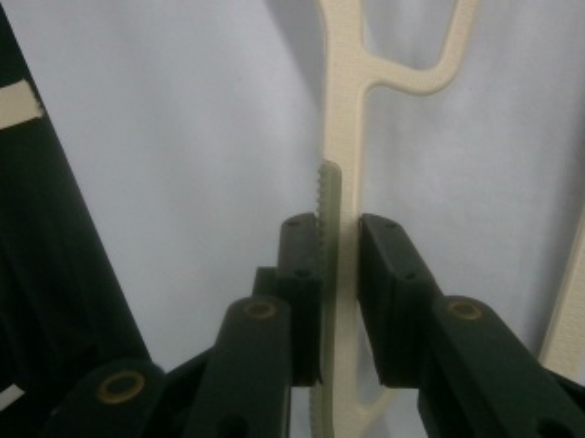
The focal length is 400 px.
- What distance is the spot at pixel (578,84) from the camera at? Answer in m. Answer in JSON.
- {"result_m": 0.116}
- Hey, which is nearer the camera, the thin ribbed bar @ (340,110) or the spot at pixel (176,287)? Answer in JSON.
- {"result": "thin ribbed bar @ (340,110)"}
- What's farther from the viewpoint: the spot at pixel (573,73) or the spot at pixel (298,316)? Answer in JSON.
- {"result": "spot at pixel (573,73)"}
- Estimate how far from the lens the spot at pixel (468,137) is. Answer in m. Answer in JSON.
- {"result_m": 0.122}
